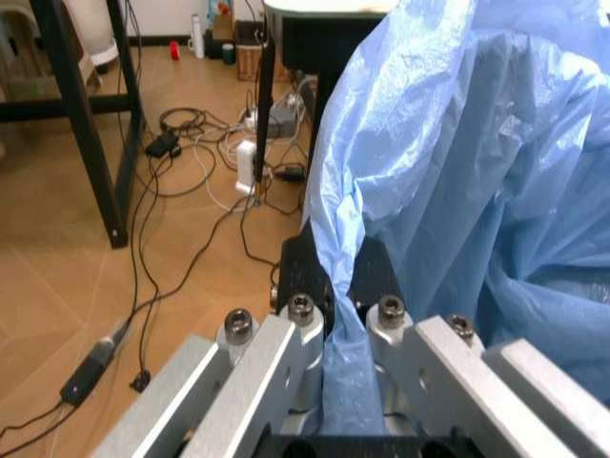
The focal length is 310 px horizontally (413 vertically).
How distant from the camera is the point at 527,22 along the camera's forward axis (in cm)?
13.6

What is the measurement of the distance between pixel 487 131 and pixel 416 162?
0.056 m

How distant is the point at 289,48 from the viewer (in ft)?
1.039

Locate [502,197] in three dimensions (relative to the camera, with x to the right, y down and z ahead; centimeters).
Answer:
(9.8, -1.2, 15.1)

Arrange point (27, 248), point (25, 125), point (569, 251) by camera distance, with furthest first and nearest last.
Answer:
point (25, 125), point (27, 248), point (569, 251)

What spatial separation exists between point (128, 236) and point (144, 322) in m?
0.334

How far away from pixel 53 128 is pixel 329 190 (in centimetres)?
203.0

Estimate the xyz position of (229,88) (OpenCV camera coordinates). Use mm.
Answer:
(-485, -698, 2019)

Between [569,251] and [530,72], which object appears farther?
[569,251]

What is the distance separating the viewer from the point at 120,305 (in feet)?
3.274

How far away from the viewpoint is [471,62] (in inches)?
5.32

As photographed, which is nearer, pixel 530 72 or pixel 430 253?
pixel 530 72

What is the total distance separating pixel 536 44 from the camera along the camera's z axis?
13.0 cm

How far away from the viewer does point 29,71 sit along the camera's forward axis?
1.657 m

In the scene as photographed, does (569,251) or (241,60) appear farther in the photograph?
(241,60)

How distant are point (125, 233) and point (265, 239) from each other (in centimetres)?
51.5

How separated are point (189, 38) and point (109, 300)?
1934mm

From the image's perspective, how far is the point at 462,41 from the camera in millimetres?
118

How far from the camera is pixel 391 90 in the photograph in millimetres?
109

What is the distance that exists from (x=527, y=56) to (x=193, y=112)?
1868 millimetres

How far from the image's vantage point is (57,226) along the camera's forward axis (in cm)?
118.9

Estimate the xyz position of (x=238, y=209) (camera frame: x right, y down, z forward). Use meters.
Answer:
(-0.275, -0.066, 1.317)

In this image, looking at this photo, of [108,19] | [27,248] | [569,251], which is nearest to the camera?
[569,251]
